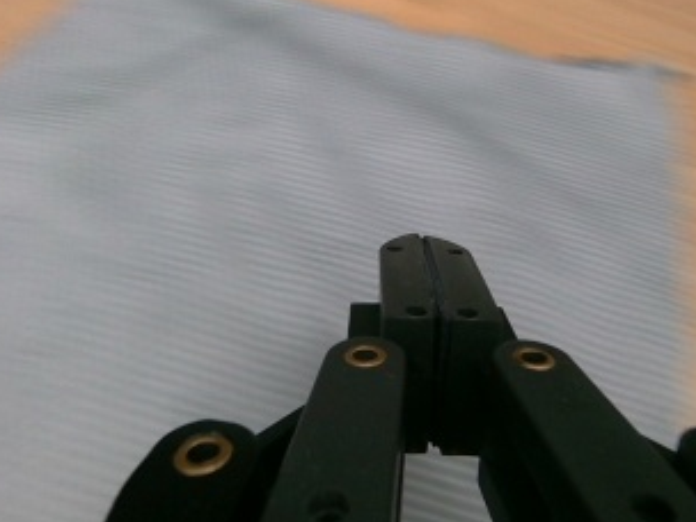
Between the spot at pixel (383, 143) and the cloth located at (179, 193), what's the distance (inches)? ~2.6 in
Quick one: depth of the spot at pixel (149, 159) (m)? ~0.158 m
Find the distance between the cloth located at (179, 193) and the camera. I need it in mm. ~151 mm
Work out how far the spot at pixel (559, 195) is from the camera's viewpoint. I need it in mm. ~156 mm
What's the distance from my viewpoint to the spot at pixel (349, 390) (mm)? ~65 mm
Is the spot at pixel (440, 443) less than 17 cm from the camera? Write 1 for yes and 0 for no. 1
